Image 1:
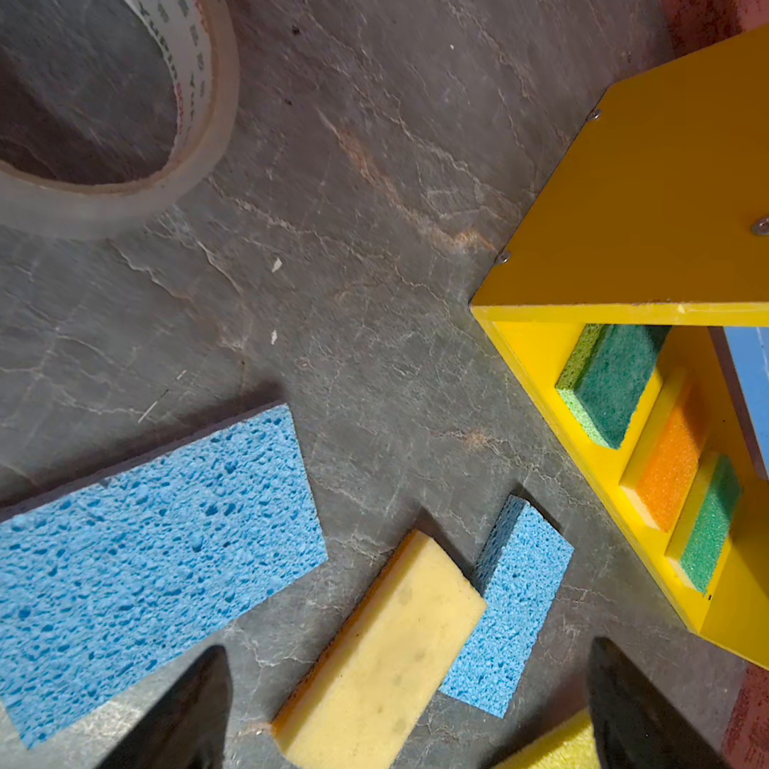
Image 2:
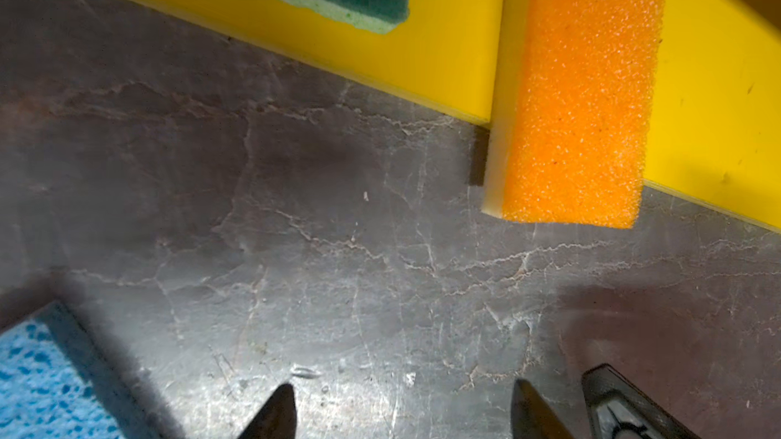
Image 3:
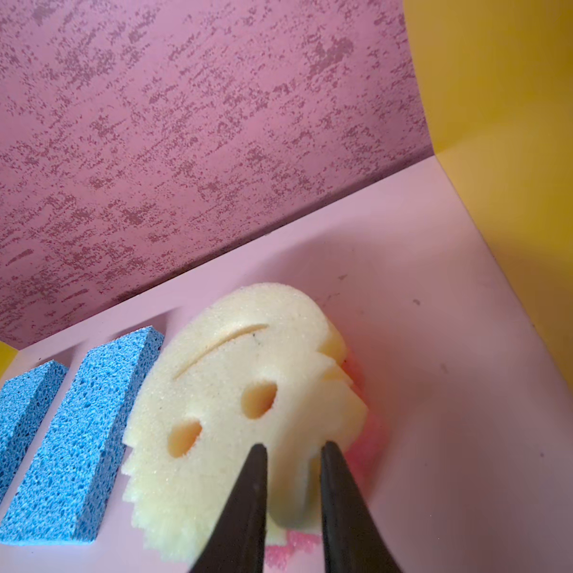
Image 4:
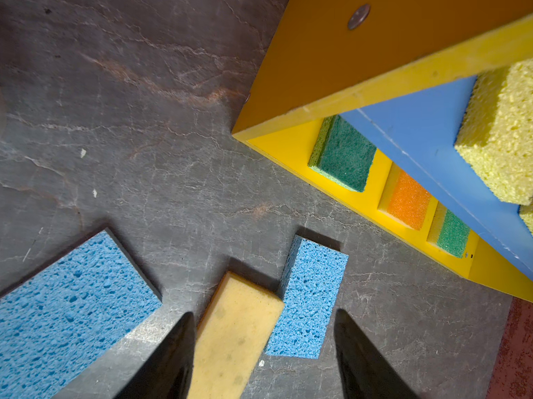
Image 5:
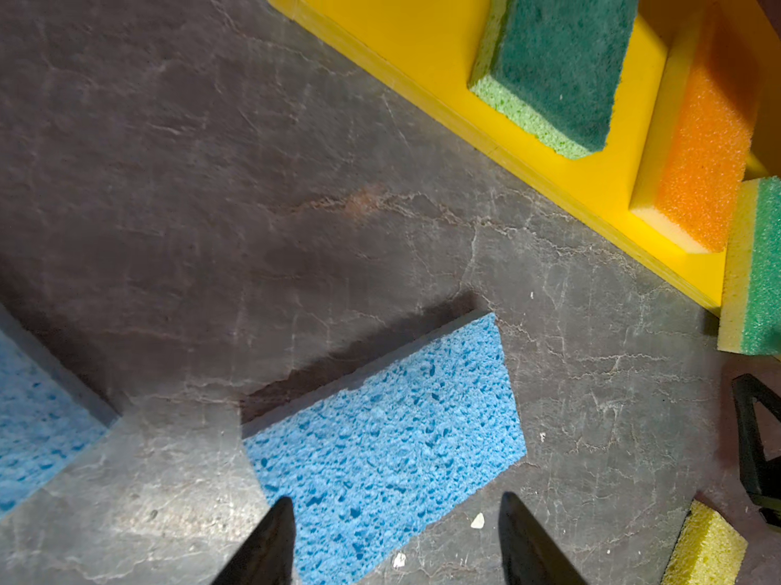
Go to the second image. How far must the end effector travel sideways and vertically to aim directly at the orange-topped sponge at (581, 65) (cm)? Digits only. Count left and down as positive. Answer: [-7.2, -6.2]
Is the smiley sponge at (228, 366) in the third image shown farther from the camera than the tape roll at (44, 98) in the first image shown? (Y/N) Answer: N
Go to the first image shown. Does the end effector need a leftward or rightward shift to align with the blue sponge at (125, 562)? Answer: left
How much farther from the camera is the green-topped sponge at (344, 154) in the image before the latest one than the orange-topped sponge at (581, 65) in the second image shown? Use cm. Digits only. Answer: 9.9
